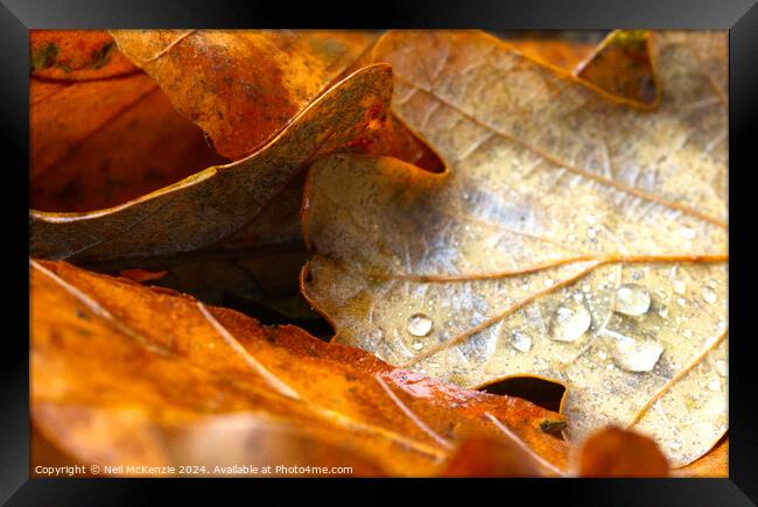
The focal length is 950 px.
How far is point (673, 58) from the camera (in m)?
0.133
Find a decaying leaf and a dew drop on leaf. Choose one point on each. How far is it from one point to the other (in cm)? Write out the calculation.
Decaying leaf: pixel (240, 387), depth: about 9.3 cm
Dew drop on leaf: pixel (637, 354), depth: about 11.0 cm
Difference in the image plane: about 4.3 cm
Depth difference = 11.0 - 9.3 = 1.7 cm
Distance = sqrt(difference in the image plane^2 + depth difference^2) = sqrt(4.3^2 + 1.7^2) = 4.6 cm
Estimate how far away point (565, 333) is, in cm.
11.1
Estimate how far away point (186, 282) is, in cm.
11.6
